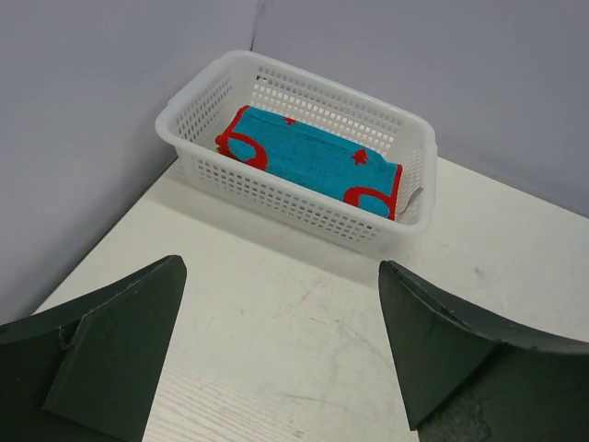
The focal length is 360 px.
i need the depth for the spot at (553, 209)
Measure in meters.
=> It's 0.680 m away.
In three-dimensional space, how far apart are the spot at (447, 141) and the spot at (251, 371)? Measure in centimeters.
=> Around 60.5 cm.
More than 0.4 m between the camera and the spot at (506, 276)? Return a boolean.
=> True
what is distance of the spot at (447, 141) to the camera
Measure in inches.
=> Close to 29.0 in.
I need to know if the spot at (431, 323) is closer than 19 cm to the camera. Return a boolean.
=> True
